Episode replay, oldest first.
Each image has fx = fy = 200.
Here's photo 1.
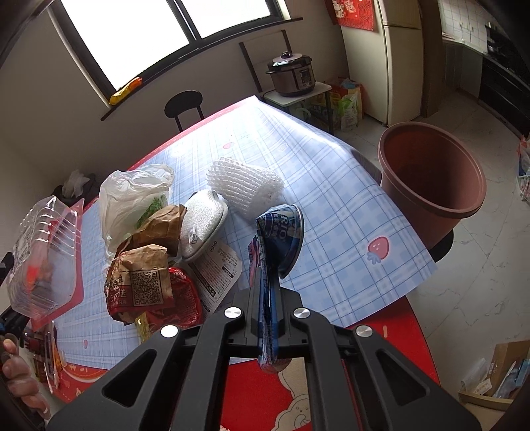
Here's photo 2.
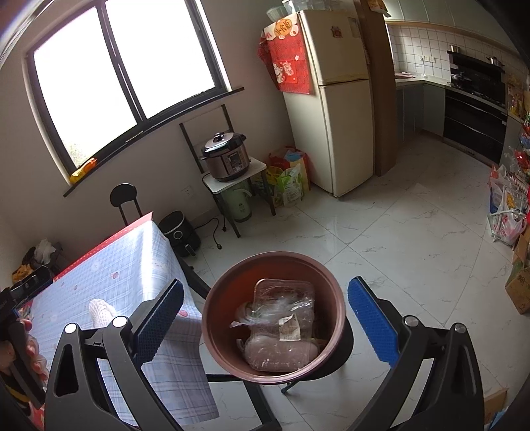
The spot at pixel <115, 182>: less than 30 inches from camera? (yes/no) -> no
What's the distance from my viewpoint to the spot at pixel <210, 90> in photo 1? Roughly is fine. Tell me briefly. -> About 46 inches from the camera.
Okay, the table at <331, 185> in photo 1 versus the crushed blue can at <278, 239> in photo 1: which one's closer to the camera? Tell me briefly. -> The crushed blue can is closer.
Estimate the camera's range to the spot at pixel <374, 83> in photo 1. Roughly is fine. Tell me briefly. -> 43 inches from the camera.
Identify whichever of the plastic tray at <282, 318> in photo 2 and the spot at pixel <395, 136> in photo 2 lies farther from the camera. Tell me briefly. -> The farther one is the spot at pixel <395, 136> in photo 2.
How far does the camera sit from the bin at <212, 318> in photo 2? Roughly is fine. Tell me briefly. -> Around 14 inches.
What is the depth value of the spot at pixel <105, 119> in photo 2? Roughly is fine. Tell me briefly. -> The depth is 40 inches.
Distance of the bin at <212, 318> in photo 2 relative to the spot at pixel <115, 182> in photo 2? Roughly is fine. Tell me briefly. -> Somewhere around 53 inches.
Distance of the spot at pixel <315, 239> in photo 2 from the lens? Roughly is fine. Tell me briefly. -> Estimated at 51 inches.
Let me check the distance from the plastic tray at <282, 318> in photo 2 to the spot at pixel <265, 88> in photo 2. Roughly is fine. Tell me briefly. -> Close to 63 inches.
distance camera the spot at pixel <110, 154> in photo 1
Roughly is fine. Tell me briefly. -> About 43 inches from the camera.
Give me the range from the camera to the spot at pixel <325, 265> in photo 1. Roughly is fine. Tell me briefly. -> 9 inches.
